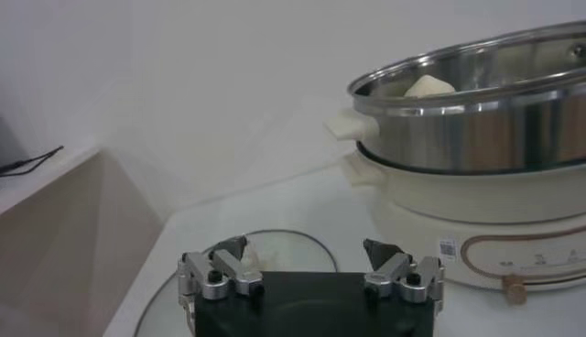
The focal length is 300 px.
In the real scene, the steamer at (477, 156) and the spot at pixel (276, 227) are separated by 367 mm, point to point.
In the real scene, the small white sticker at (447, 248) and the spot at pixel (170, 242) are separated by 498 mm, point to point.
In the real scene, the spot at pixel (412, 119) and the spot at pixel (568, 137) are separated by 112 mm, point to point.
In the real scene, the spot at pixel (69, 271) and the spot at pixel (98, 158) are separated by 337 mm, point to point.
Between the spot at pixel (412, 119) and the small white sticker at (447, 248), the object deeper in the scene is the small white sticker at (447, 248).
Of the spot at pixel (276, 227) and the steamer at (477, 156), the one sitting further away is the spot at pixel (276, 227).
